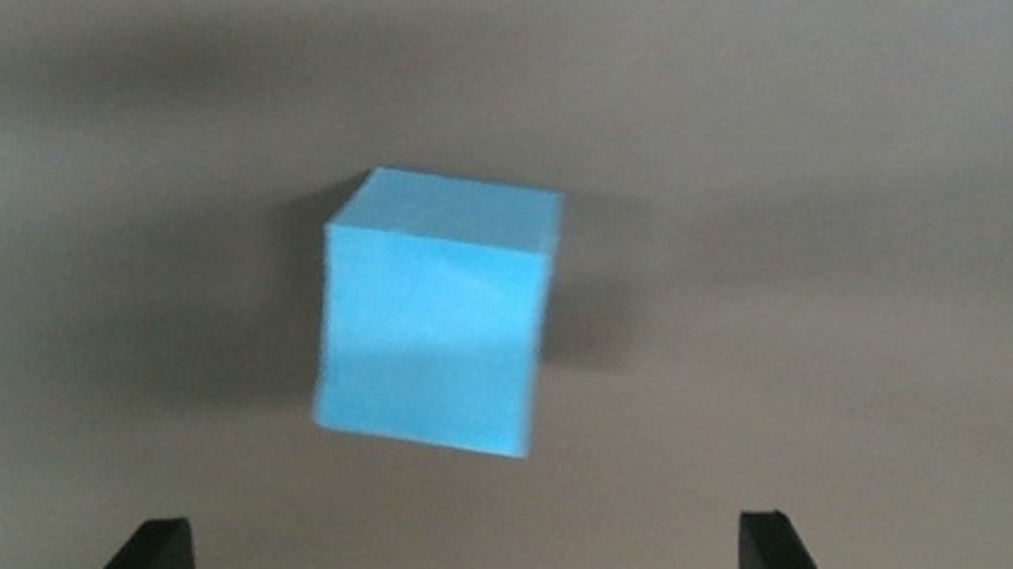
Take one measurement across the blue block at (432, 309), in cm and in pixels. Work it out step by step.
Physical span ≈ 5.6 cm
Opposite edges: (324, 294), (541, 325)
Span in the image = √((541 − 324)² + (325 − 294)²) = 219 px
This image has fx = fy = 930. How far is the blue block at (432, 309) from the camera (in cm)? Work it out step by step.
Distance = focal length × physical span / span in the image = 930 × 5.6 / 219 = 23.8 cm
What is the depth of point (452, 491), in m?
0.332
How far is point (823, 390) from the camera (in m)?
0.311
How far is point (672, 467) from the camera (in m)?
0.324
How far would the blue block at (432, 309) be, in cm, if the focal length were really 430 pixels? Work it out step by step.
Distance = focal length × physical span / span in the image = 430 × 5.6 / 219 = 11.0 cm
